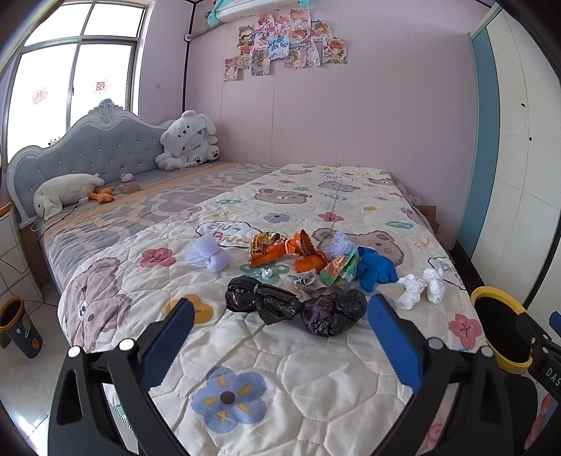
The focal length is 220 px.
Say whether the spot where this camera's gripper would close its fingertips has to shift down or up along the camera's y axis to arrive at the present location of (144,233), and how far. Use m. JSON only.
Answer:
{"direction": "up", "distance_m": 0.050}

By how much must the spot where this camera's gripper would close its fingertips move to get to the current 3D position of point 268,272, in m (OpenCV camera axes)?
(-0.022, 0.027, 0.256)

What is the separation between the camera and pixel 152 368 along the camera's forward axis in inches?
2.42

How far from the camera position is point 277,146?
6.074ft

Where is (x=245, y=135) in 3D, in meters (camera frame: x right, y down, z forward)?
(-0.338, -1.005, 1.926)

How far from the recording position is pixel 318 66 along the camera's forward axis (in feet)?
4.514

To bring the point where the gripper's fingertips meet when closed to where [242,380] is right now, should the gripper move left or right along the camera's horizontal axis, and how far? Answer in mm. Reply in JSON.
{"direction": "left", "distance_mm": 40}

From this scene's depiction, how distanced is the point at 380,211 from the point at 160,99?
2397mm

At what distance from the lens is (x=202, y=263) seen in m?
0.390

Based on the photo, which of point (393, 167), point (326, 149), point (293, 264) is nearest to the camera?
point (293, 264)

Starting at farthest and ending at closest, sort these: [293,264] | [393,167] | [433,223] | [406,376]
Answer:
[393,167] → [433,223] → [293,264] → [406,376]

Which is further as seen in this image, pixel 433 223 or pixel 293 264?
pixel 433 223

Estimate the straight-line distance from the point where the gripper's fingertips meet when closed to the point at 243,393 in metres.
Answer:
0.135

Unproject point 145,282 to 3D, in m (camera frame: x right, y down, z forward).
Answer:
(-0.235, 0.077, 0.316)

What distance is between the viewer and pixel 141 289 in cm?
30.3

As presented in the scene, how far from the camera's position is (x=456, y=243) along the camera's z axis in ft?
4.714

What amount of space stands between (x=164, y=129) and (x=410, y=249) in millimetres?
2283

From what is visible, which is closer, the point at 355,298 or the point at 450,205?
the point at 355,298

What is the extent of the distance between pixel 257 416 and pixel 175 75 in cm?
285.9

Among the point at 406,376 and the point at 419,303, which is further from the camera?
the point at 419,303

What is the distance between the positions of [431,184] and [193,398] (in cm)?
192.4

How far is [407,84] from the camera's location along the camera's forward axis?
1.152 metres

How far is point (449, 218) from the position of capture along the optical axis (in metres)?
1.432

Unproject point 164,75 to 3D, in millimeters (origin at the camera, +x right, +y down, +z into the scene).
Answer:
(-1283, -1808, 1607)

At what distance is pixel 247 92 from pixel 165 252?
1.940 meters

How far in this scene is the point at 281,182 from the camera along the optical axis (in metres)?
1.179

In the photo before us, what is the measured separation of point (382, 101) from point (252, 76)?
1206 millimetres
